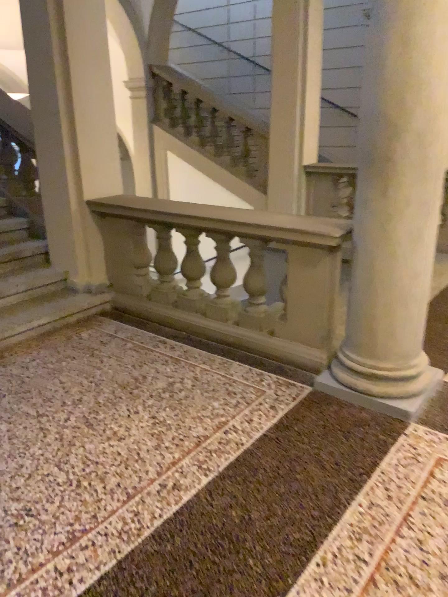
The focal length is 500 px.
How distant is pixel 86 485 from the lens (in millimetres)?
2066

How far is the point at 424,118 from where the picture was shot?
6.96 feet

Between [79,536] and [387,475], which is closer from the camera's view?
[79,536]

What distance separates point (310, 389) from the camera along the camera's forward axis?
9.02 ft

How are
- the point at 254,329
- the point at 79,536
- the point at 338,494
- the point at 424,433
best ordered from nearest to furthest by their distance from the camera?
the point at 79,536
the point at 338,494
the point at 424,433
the point at 254,329

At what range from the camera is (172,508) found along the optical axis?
6.36ft

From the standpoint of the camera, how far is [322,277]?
9.13ft

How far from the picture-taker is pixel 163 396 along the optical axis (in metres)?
2.72

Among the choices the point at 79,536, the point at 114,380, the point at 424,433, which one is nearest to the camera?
the point at 79,536

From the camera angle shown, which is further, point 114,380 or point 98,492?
point 114,380

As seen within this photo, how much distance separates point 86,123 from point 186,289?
1406 millimetres

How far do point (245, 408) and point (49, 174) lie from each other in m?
2.40

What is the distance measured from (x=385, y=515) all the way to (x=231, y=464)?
25.9 inches

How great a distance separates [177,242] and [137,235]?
0.35 meters

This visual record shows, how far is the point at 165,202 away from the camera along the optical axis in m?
3.42

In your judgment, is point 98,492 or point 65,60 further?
point 65,60

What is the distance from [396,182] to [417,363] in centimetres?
94

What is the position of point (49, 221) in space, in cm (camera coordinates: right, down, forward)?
(-139, -56, 398)

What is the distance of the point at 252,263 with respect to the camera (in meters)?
3.16

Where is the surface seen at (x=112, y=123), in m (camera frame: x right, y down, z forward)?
(-0.81, -1.24, 3.65)

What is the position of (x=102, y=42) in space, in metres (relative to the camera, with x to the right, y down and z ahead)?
(-0.83, -1.73, 3.44)

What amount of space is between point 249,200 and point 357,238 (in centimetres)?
113

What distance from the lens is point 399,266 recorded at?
2361mm
